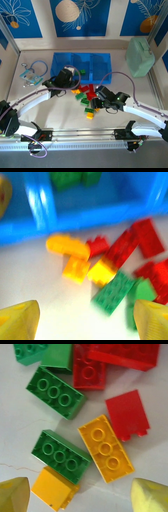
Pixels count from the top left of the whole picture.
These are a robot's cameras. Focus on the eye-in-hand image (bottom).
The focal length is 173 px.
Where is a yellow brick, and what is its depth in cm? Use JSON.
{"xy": [105, 448], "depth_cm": 17.6}
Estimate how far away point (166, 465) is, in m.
0.177
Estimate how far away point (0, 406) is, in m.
0.236
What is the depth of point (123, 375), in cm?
18.8
